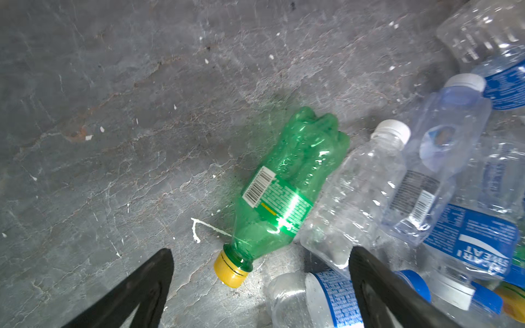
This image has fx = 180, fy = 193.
After turning the image a quarter turn clockwise, would the green bottle near (x=276, y=201) sit below or above the blue cap near (x=409, y=276)?
a. below
b. above
b.
If the gripper must move away from the blue cap near (x=409, y=276), should it shift left or right in this view?
a. left
b. right
a.
